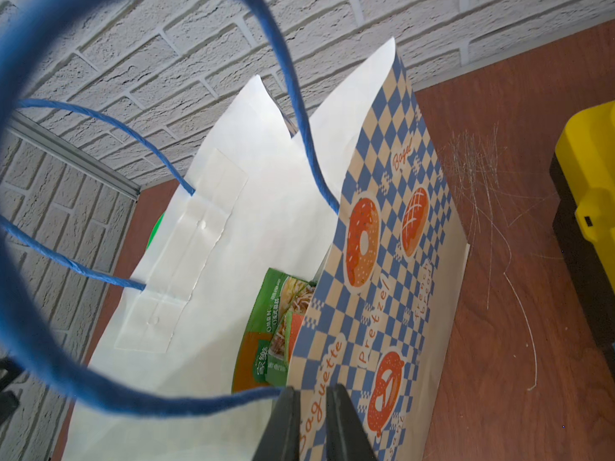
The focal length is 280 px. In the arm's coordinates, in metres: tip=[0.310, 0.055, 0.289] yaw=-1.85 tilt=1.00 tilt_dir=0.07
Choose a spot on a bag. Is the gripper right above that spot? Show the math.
Bag: at (259, 220)
Where the gripper would land: (421, 395)
Error right in the image ≈ -0.104 m
Error up in the image ≈ 0.135 m
Image right, in the arm's axes = (cos(yaw), sin(yaw)) = (cos(-1.85), sin(-1.85)) = (-0.276, -0.961)
Image up, in the arm's axes = (-sin(yaw), cos(yaw)) = (0.961, -0.276)
Move = error right × image right + error up × image up = -0.104 × (-0.276, -0.961) + 0.135 × (0.961, -0.276) = (0.158, 0.063) m
New position = tip + move = (0.310, 0.055) + (0.158, 0.063) = (0.468, 0.118) m
Distance to move = √(0.158² + 0.063²) = 0.170 m
Lined up (within 0.02 m)? 0.170 ≥ 0.02, so no
